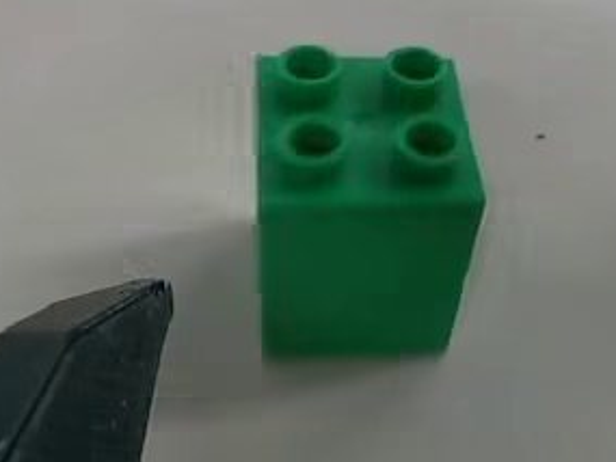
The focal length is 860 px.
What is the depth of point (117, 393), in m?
0.08
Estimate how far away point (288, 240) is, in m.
0.12
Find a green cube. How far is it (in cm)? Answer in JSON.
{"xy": [364, 199], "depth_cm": 11.7}
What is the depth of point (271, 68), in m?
0.13
